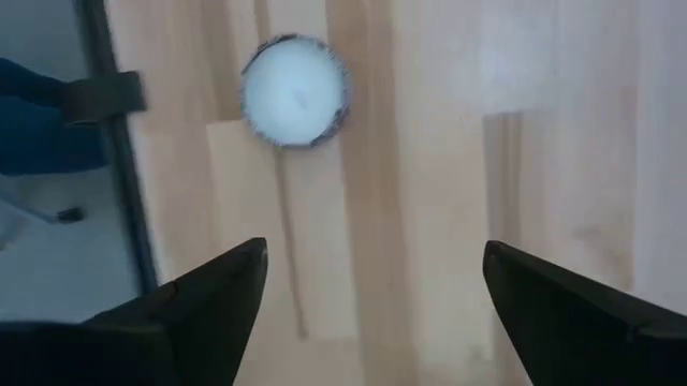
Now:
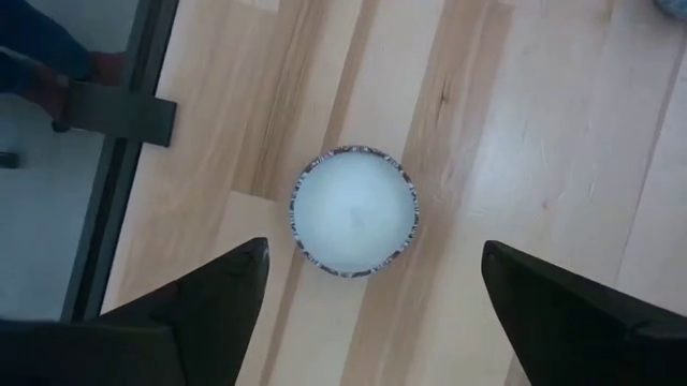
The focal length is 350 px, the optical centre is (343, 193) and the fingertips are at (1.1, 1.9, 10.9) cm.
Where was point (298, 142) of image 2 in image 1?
[240, 52]
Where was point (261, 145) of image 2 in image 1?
[213, 77]
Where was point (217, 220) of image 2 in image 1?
[205, 150]
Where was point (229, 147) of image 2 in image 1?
[190, 90]
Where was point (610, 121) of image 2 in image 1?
out of view
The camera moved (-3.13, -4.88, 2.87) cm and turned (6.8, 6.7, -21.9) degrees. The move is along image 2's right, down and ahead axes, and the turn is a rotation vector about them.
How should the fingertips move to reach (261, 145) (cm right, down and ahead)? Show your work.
Same point in image 1: (213, 77)
Lens distortion: small
Without the rotation = (213, 77) rotated by (-6.8, -6.7, 21.9) degrees = (218, 69)
Parallax in y = 69 - 145 = -76 px
Pixels from centre = 69 - 193 = -124 px
Depth = (focal length × move down - pixels from centre × move ahead) / parallax = (350 × (-4.88) - (-124) × 2.87) / (-76) = (-1708 - (-355.88)) / (-76) = -1352.12 / (-76) = 17.8 cm
Right of the camera = (x - centre x) × depth / focal length = (261 - 343) × 17.8 / 350 = -4.2 cm
Down from the camera = (y - centre y) × depth / focal length = (145 - 193) × 17.8 / 350 = -2.4 cm
Offset = (right, down, depth) - fingertips = (-4.2, -2.4, 17.8) - (1.1, 1.9, 10.9) = (-5.3, -4.3, 6.9) cm
Would closing now pinch that exact spot? no
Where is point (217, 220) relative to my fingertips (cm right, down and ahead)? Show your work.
Same point in image 1: (205, 150)
Lens distortion: small
Without the rotation = (205, 150) rotated by (-6.8, -6.7, 21.9) degrees = (179, 132)
Parallax in y = 132 - 220 = -88 px
Pixels from centre = 132 - 193 = -61 px
Depth = (focal length × move down - pixels from centre × move ahead) / parallax = (350 × (-4.88) - (-61) × 2.87) / (-88) = (-1708 - (-175.07)) / (-88) = -1532.93 / (-88) = 17.4 cm
Right of the camera = (x - centre x) × depth / focal length = (217 - 343) × 17.4 / 350 = -6.3 cm
Down from the camera = (y - centre y) × depth / focal length = (220 - 193) × 17.4 / 350 = 1.3 cm
Offset = (right, down, depth) - fingertips = (-6.3, 1.3, 17.4) - (1.1, 1.9, 10.9) = (-7.4, -0.6, 6.5) cm
Would closing now pinch that exact spot? no
